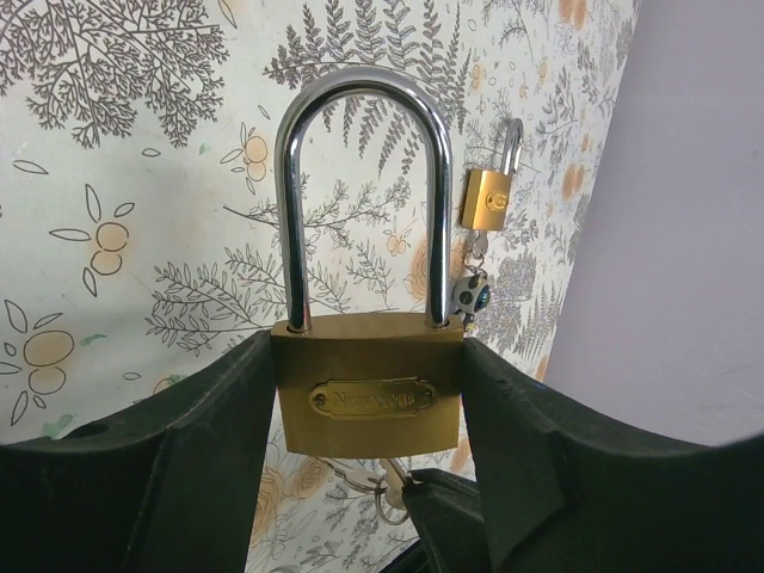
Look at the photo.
Q: Could you estimate how far the brass padlock seen at (367, 381) is from the camera, in centimetres? Just the number.
A: 13.8
Q: Could you estimate how far the steel shackle seen at (359, 80) is from the camera, in centimetres? Just the number.
A: 11.3
Q: will need to grip the brass padlock seen at (367, 381), how wide is it
Measure in centimetres. Just the number.
A: 4.6
Q: length the brass padlock seen at (367, 381) please
Measure in centimetres. Just the number.
A: 11.3
